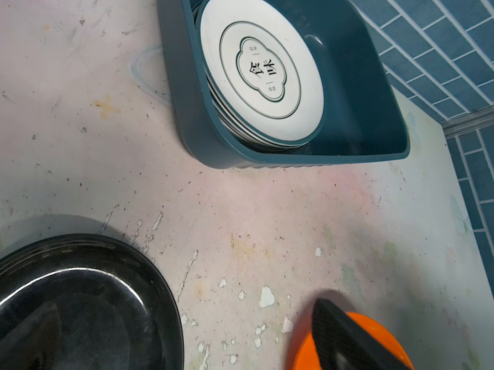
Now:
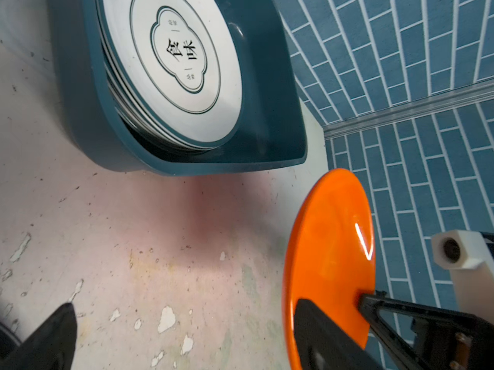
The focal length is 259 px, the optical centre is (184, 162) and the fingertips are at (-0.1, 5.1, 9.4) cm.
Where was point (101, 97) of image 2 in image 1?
[209, 112]
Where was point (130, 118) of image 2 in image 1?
[229, 126]
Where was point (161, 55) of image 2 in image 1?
[246, 75]
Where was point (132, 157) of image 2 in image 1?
[232, 153]
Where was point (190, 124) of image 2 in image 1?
[276, 127]
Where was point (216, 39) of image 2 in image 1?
[294, 53]
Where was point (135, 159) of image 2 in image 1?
[235, 154]
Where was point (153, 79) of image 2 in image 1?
[241, 95]
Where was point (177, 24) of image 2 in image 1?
[257, 48]
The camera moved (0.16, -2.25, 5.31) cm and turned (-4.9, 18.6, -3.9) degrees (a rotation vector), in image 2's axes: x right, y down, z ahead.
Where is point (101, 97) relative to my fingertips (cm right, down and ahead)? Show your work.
Match in image 1: (209, 112)
Lens distortion: small
With the camera's turn undone = (209, 112) rotated by (4.9, -18.6, 3.9) degrees = (128, 86)
Parallax in x = 128 − 101 = 27 px
Pixels from centre = 128 − 184 = -56 px
Depth = (focal length × move right − pixels from centre × move ahead) / parallax = (259 × 0.16 − (-56) × 5.31) / 27 = (41.44 − (-297.36)) / 27 = 338.8 / 27 = 12.5 cm
Right of the camera ≈ -4.0 cm
Down from the camera ≈ -2.9 cm
Offset = (right, down, depth) − fingertips = (-4.0, -2.9, 12.5) − (-0.1, 5.1, 9.4) = (-3.9, -8.0, 3.1) cm
Would closing now pinch that exact spot? no
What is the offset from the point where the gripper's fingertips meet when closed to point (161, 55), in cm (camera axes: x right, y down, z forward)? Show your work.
Match in image 1: (246, 75)
Lens distortion: small
With the camera's turn undone = (246, 75) rotated by (4.9, -18.6, 3.9) degrees = (168, 54)
Parallax in x = 168 − 161 = 7 px, too small to triangulate
Depth by eye ≈ 21.1 cm
Right of the camera ≈ -1.9 cm
Down from the camera ≈ -8.2 cm
Offset = (right, down, depth) − fingertips = (-1.9, -8.2, 21.1) − (-0.1, 5.1, 9.4) = (-1.8, -13.3, 11.7) cm
Would closing now pinch that exact spot? no
